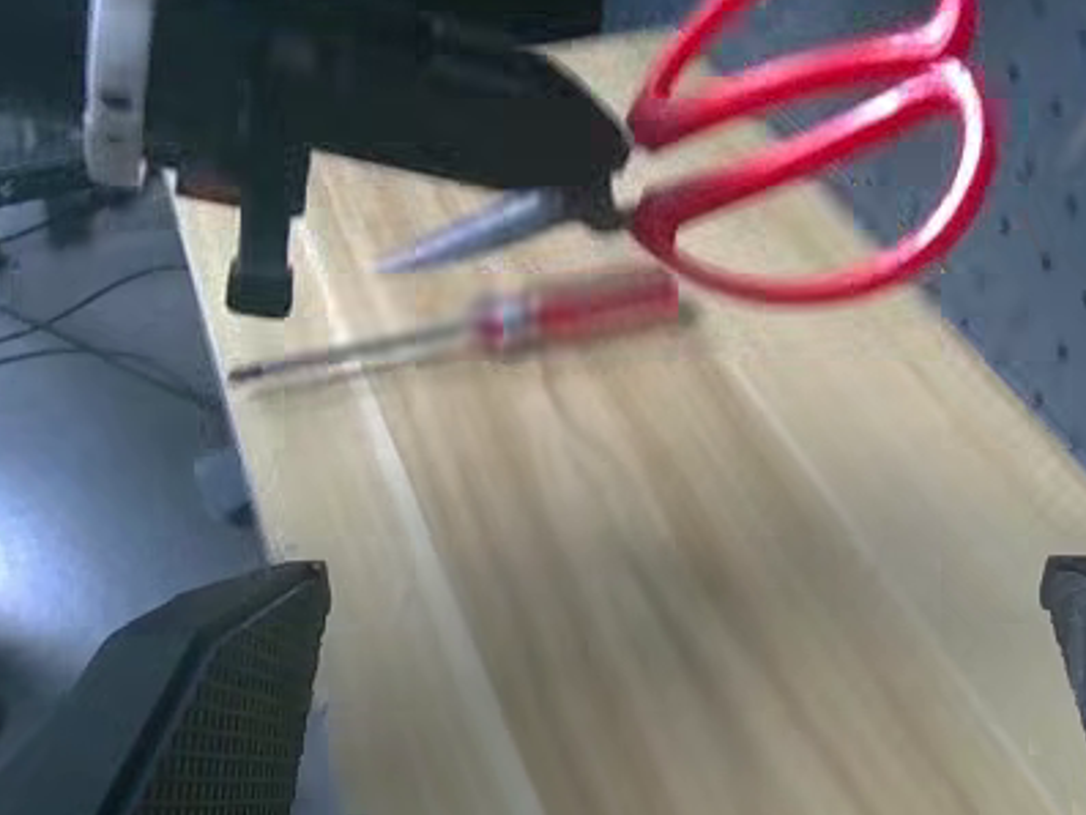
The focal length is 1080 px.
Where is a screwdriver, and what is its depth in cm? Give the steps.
Pixel: (611, 302)
Endpoints: (232, 368), (677, 294)
Apparent size = √((677 - 232)² + (368 - 294)²) = 451 px
Real size ≈ 18.8 cm
Depth = focal length · real size / apparent size = 1080 · 18.8 / 451 = 45.0 cm
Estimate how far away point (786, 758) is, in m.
0.336
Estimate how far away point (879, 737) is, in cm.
34.2
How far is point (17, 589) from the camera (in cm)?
109.2
